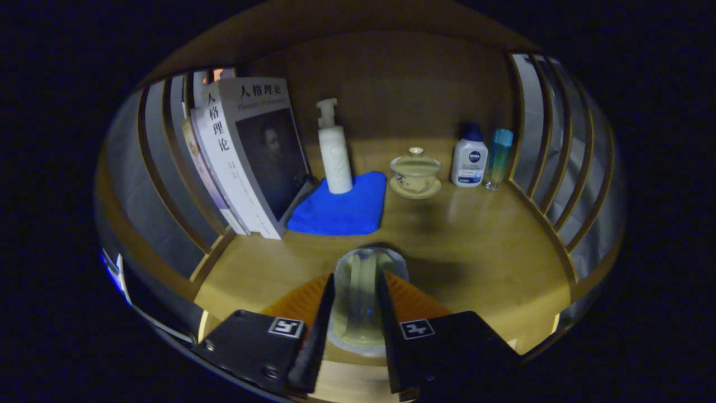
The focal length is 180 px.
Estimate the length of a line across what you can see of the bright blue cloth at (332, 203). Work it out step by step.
Physical span: about 12.5 cm
Opposite edges: (301, 203), (383, 203)
Span in pixels = 383 - 301 = 82 px
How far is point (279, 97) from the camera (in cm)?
22.3
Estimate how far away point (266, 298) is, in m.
0.156
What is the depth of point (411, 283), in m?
0.162
